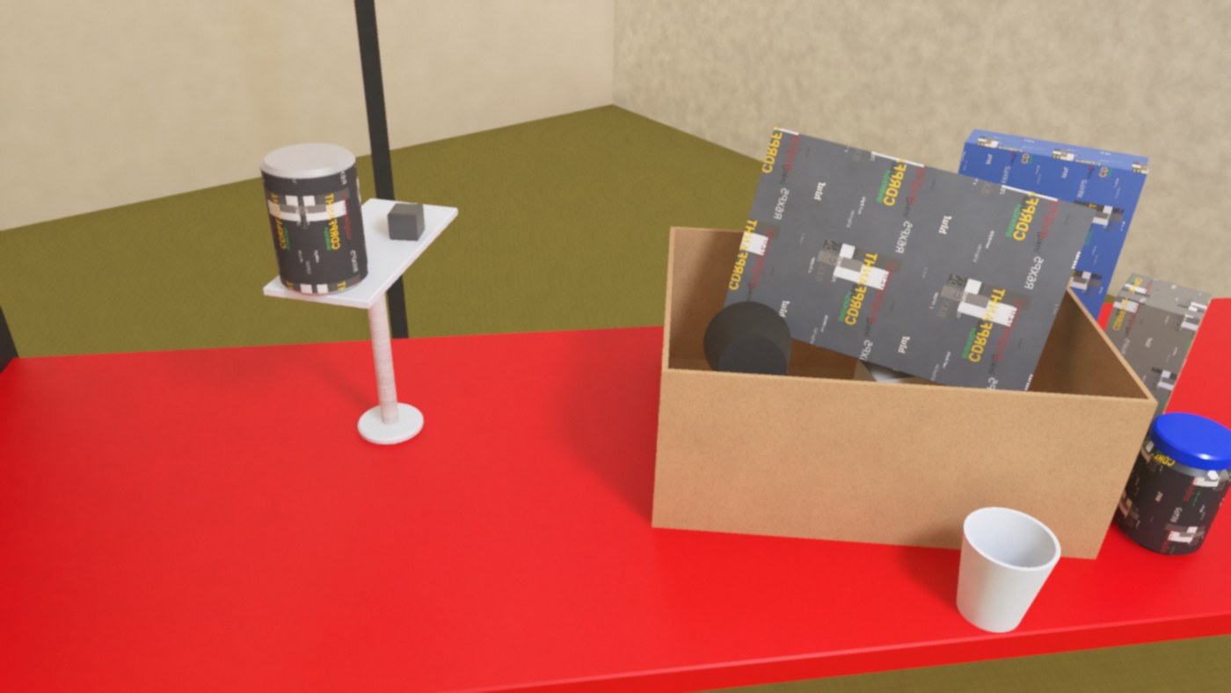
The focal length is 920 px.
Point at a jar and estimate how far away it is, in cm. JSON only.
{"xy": [1176, 484], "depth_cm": 79.4}
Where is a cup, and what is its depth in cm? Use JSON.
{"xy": [748, 340], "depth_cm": 84.2}
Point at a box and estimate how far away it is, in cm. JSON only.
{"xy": [907, 262], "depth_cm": 89.5}
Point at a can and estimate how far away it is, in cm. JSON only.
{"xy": [316, 218], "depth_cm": 73.2}
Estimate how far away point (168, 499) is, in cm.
86.0
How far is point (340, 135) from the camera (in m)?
4.144
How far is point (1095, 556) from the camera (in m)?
0.825
